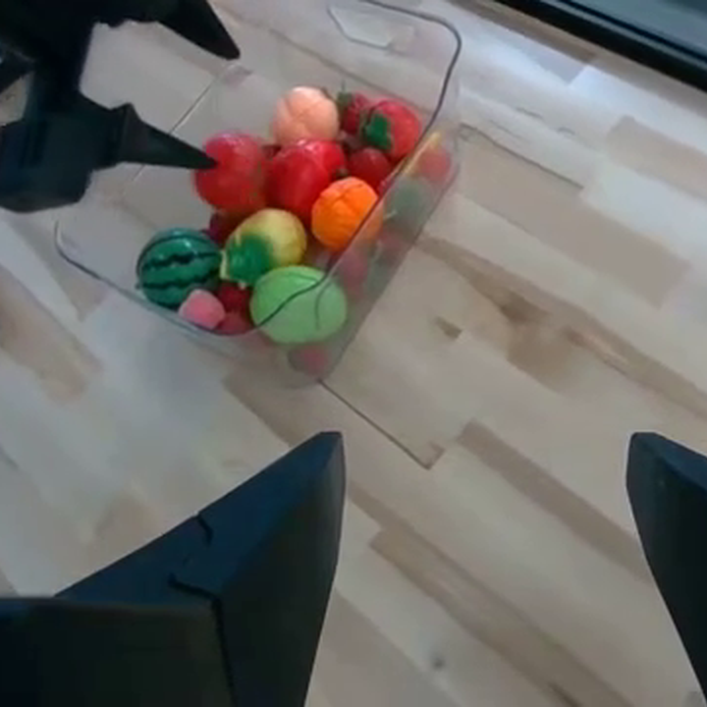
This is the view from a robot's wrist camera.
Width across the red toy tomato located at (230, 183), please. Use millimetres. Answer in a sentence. Measured across, the red toy tomato located at (230, 183) comes to 46 millimeters.
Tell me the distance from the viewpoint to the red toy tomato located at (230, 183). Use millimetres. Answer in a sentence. The distance between the lens and the red toy tomato located at (230, 183) is 442 millimeters.
